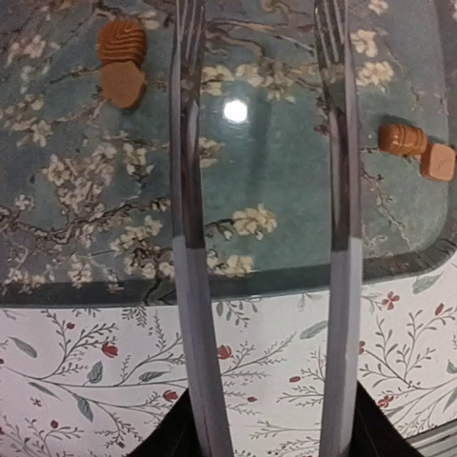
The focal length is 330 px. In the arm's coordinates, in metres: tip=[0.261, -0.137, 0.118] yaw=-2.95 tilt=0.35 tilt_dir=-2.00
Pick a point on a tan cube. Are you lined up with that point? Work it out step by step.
Tan cube: at (439, 162)
Where the gripper would land: (241, 284)
Offset right in the image: about 0.137 m
Offset up in the image: about 0.074 m
Image right, in the arm's axes = (cos(yaw), sin(yaw)) = (cos(-2.95), sin(-2.95)) = (-0.982, -0.190)
Image up, in the arm's axes = (-sin(yaw), cos(yaw)) = (0.190, -0.982)
Move = offset right * image right + offset up * image up = 0.137 * (-0.982, -0.190) + 0.074 * (0.190, -0.982) = (-0.120, -0.099) m
Goal = tip + move = (0.261, -0.137) + (-0.120, -0.099) = (0.141, -0.236) m
Length of the move = sqrt((-0.120)^2 + (-0.099)^2) = 0.156 m
Lined up (within 0.02 m)? 0.156 >= 0.02, so no
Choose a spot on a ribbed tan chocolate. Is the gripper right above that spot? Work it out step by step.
Ribbed tan chocolate: at (123, 43)
Where the gripper would land: (241, 284)
Offset right in the image: about -0.065 m
Offset up in the image: about 0.139 m
Image right, in the arm's axes = (cos(yaw), sin(yaw)) = (cos(-2.95), sin(-2.95)) = (-0.982, -0.190)
Image up, in the arm's axes = (-sin(yaw), cos(yaw)) = (0.190, -0.982)
Move = offset right * image right + offset up * image up = -0.065 * (-0.982, -0.190) + 0.139 * (0.190, -0.982) = (0.090, -0.124) m
Goal = tip + move = (0.261, -0.137) + (0.090, -0.124) = (0.351, -0.261) m
Length of the move = sqrt(0.090^2 + (-0.124)^2) = 0.153 m
Lined up (within 0.02 m)? 0.153 >= 0.02, so no
